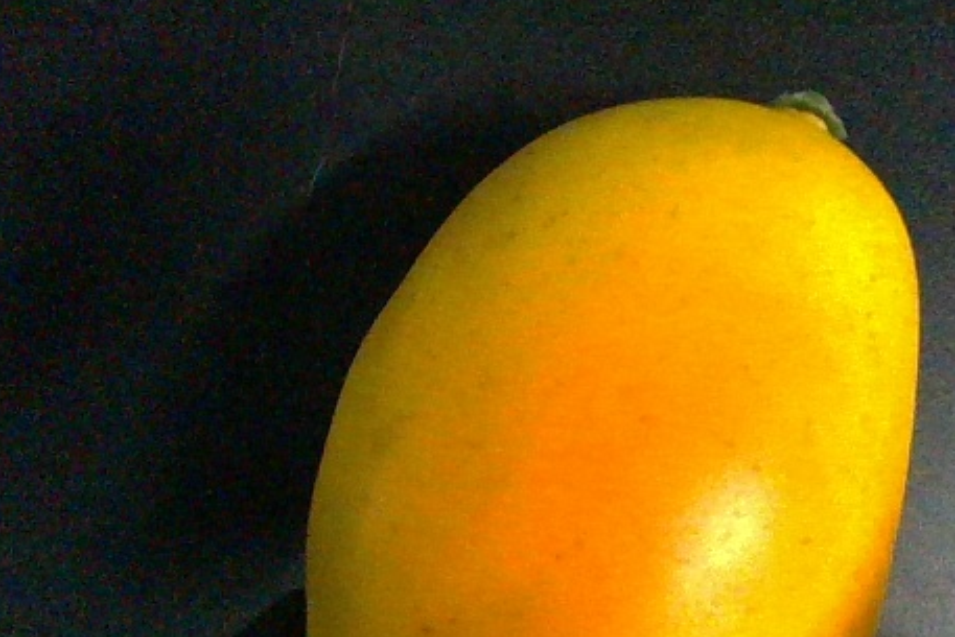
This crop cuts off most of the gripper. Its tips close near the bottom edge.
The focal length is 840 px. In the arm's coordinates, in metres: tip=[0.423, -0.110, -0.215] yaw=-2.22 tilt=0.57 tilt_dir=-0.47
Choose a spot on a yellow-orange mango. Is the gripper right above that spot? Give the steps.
Yellow-orange mango: at (619, 393)
Going straight down, the gripper lands at: (621, 612)
Offset right in the picture ≈ 0.000 m
Offset up in the picture ≈ 0.024 m
Picture right, in the arm's axes = (cos(yaw), sin(yaw)) = (cos(-2.22), sin(-2.22)) = (-0.605, -0.797)
Picture up, in the arm's axes = (-sin(yaw), cos(yaw)) = (0.797, -0.605)
Move = offset right × picture right + offset up × picture up = 0.000 × (-0.605, -0.797) + 0.024 × (0.797, -0.605) = (0.019, -0.015) m
New position = tip + move = (0.423, -0.110) + (0.019, -0.015) = (0.442, -0.125) m
Distance to move = √(0.019² + (-0.015)²) = 0.024 m
Lined up (within 0.02 m)? 0.024 ≥ 0.02, so no
